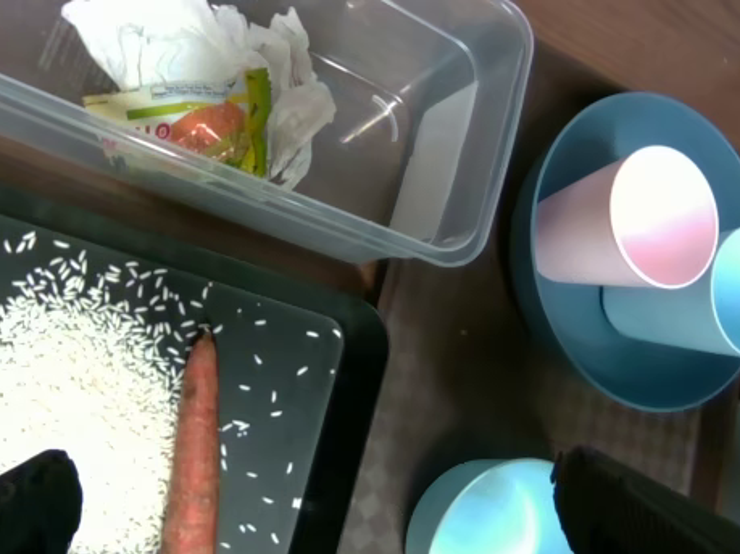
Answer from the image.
(1) Is the light-blue cup seen at column 731, row 316 on the gripper's right or left side? Return JSON.
Solution: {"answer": "right"}
(2) Fingertips to the pink cup seen at column 655, row 226: how far in centimeters? Return JSON.
Solution: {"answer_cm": 29.5}
(3) how far forward along the tool axis is the light-blue cup seen at column 731, row 316 relative to the finger tips
Give it in centimeters. Return JSON.
Solution: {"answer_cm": 20.6}
